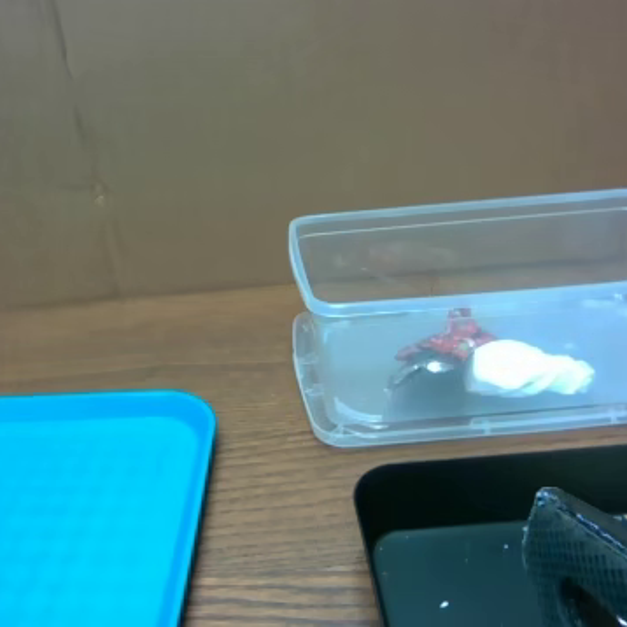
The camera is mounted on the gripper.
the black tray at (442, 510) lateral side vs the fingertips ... right
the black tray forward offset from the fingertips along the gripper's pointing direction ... 16.5 cm
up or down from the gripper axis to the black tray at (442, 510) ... down
